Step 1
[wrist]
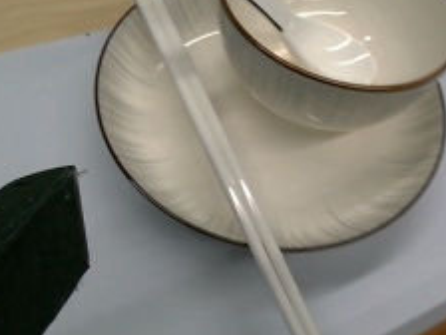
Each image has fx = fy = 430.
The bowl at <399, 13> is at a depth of 21.9 cm.
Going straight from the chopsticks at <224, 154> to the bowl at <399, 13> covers 12.1 cm.
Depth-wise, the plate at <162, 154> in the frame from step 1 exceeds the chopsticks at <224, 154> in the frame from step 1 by 3.0 cm.
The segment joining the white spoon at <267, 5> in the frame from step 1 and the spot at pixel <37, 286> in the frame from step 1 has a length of 16.9 cm.
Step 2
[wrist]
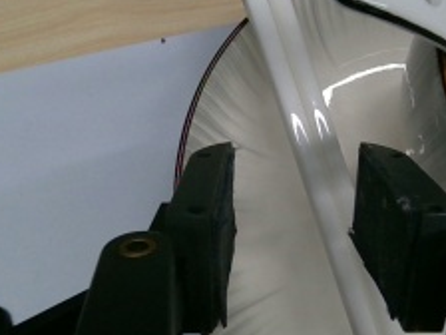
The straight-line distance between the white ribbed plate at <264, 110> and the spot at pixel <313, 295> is 6.4 cm.
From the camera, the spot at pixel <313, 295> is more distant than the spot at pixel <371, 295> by 3.2 cm.
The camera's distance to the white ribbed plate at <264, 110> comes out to 14.9 cm.
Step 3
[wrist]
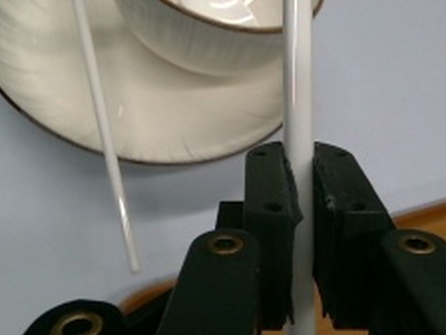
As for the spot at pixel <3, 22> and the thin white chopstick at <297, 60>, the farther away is the spot at pixel <3, 22>.
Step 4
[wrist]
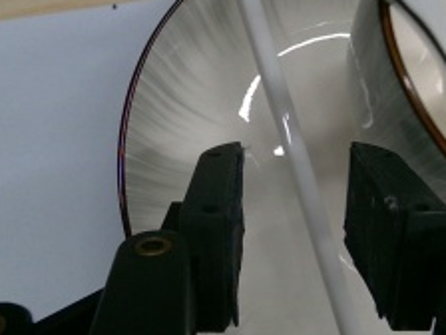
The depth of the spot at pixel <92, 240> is 14.6 cm.
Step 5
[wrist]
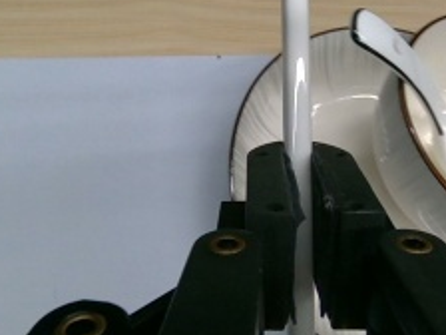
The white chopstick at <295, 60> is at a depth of 10.0 cm.
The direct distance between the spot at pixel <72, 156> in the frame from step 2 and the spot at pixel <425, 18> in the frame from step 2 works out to 12.7 cm.
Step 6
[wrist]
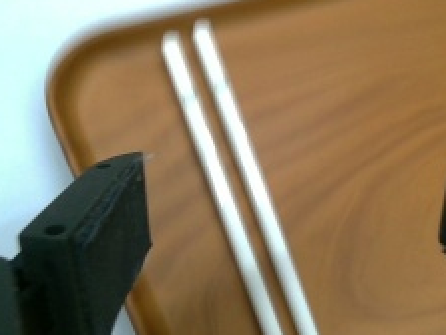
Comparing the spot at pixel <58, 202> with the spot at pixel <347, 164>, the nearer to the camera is the spot at pixel <58, 202>.
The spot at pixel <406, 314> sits 15.2 cm from the camera.
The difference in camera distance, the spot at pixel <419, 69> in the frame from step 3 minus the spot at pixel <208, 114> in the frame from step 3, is 7.3 cm.
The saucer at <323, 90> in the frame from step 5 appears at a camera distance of 23.7 cm.
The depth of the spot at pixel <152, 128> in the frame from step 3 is 24.0 cm.
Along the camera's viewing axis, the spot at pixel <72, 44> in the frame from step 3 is 25.4 cm out.
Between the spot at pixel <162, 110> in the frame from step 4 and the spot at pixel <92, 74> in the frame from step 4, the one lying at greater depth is the spot at pixel <92, 74> in the frame from step 4.
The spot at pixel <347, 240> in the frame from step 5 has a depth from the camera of 7.7 cm.
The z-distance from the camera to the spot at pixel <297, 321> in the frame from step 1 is 16.3 cm.
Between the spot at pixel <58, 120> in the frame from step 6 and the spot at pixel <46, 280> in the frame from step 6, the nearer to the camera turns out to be the spot at pixel <46, 280> in the frame from step 6.
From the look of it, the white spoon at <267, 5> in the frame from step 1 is 20.5 cm from the camera.
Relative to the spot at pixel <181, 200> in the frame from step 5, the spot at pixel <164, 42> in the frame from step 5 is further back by 5.9 cm.
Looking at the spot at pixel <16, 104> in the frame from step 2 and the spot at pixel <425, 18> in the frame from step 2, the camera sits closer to the spot at pixel <425, 18> in the frame from step 2.
